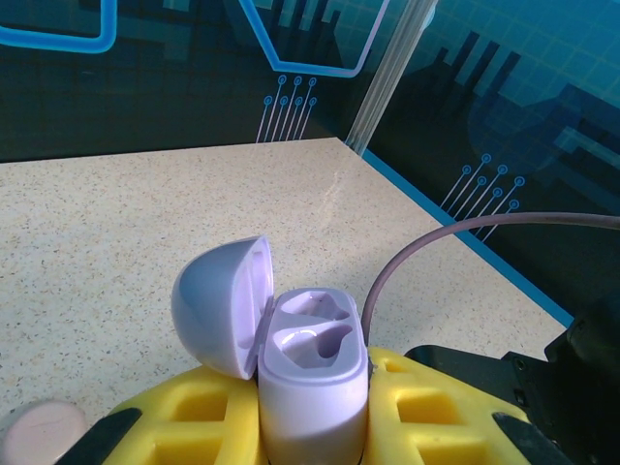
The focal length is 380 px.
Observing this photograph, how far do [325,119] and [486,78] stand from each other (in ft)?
1.04

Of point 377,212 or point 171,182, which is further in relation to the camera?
point 377,212

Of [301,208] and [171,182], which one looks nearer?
[171,182]

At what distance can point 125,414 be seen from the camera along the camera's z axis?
0.201ft

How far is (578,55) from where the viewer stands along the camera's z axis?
1.885ft

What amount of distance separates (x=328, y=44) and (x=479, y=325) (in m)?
0.53

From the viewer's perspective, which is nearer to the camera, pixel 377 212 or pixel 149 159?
pixel 149 159

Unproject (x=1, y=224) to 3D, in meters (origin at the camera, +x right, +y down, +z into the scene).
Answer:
(-0.327, -0.008, 0.396)

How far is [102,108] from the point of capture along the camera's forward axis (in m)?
0.50

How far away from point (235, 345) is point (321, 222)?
536 millimetres

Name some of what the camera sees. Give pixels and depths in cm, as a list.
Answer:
- open lilac charging case [312, 373]: 6.3 cm

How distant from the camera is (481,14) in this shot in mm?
660

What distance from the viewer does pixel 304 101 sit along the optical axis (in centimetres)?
72.8

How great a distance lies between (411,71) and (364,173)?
0.24 m

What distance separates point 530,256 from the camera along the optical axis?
689 mm

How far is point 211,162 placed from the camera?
2.033 ft

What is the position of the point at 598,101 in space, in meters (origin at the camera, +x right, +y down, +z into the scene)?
(0.440, -0.200, 0.570)

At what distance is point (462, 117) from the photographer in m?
0.72
